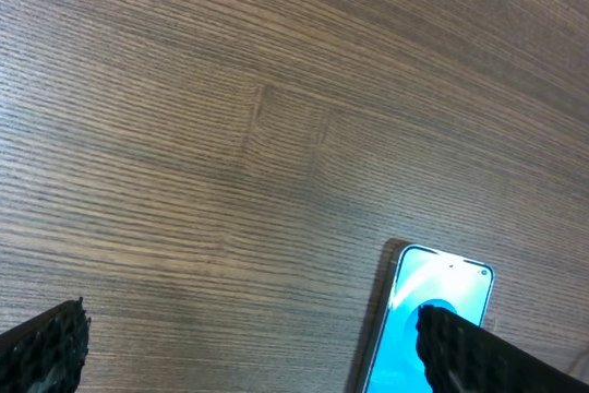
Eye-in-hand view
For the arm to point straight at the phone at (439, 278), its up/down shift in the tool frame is 6 centimetres down.
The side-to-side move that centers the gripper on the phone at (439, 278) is 10 centimetres to the right.
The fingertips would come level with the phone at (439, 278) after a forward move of 9 centimetres.
